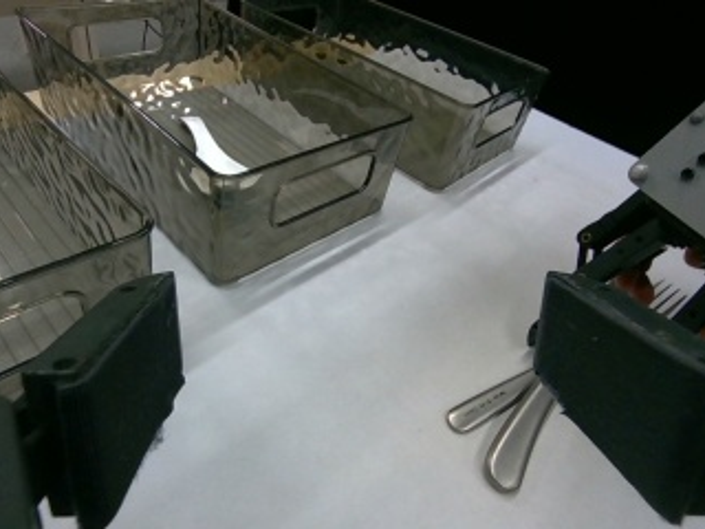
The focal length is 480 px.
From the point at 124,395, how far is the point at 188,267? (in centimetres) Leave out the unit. 22.1
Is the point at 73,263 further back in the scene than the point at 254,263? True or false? false
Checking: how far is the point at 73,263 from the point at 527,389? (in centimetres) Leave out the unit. 22.9
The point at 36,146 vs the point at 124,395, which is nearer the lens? point at 124,395
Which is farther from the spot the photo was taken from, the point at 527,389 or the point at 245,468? point at 527,389
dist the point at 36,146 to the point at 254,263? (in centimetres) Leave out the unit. 14.2
